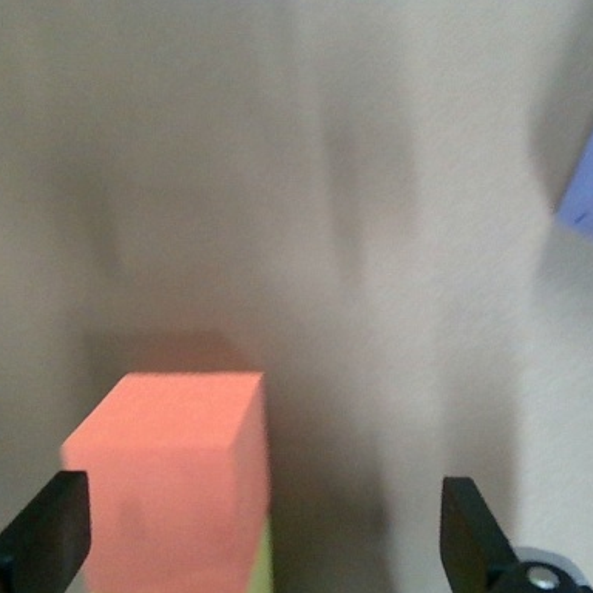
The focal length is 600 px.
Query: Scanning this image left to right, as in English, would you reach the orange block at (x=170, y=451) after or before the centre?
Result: Before
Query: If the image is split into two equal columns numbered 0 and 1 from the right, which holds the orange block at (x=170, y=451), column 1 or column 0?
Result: Column 1
